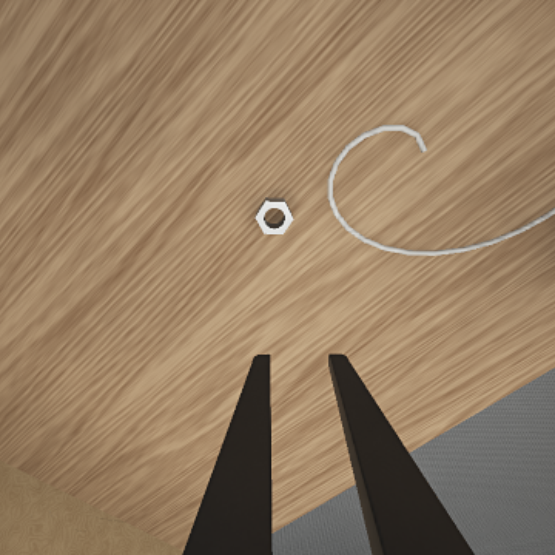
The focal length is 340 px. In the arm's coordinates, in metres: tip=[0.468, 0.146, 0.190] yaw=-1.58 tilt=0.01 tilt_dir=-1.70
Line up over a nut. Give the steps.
Nut: pixel (278, 225)
Where the gripper would land: (277, 216)
Offset right in the image ≈ 0.000 m
Offset up in the image ≈ -0.006 m
Image right, in the arm's axes = (cos(yaw), sin(yaw)) = (cos(-1.58), sin(-1.58)) = (-0.009, -1.000)
Image up, in the arm's axes = (-sin(yaw), cos(yaw)) = (1.000, -0.009)
Move = offset right × image right + offset up × image up = 0.000 × (-0.009, -1.000) + (-0.006) × (1.000, -0.009) = (-0.006, 0.000) m
New position = tip + move = (0.468, 0.146) + (-0.006, 0.000) = (0.462, 0.146) m
Length of the move = √((-0.006)² + 0.000²) = 0.006 m
Lined up to begin with (within 0.02 m)? 0.006 < 0.02, so yes
